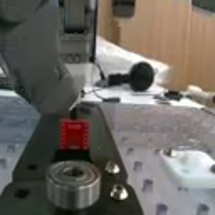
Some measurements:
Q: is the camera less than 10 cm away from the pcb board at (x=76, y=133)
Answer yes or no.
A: no
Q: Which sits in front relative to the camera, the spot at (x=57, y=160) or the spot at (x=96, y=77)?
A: the spot at (x=57, y=160)
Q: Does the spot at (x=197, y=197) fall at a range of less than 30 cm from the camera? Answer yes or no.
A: yes
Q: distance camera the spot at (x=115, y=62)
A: 107.6 cm
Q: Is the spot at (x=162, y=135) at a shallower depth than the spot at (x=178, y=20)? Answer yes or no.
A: yes
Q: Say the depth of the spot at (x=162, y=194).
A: 14.6 cm
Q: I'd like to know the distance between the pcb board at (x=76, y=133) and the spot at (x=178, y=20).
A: 274.6 cm
